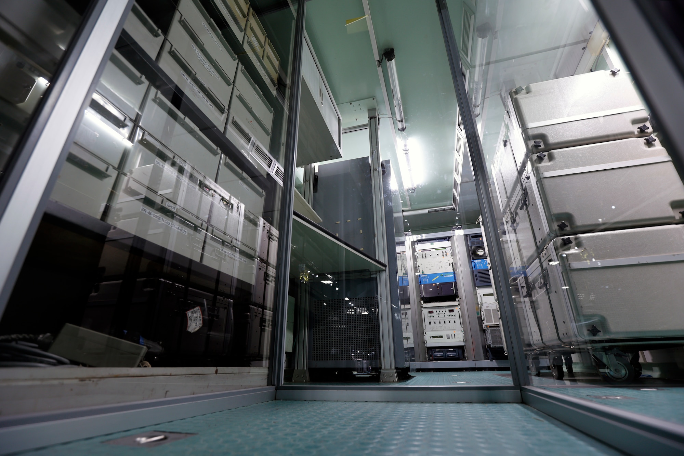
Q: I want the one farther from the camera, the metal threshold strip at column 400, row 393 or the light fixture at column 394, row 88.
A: The light fixture is the farther one.
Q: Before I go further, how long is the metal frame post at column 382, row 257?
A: Estimated 190 centimetres.
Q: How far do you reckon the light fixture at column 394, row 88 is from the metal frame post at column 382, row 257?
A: Estimated: 142 centimetres.
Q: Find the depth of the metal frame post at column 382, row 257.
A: About 272 centimetres from the camera.
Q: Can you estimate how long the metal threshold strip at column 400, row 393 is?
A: It's about 99 centimetres long.
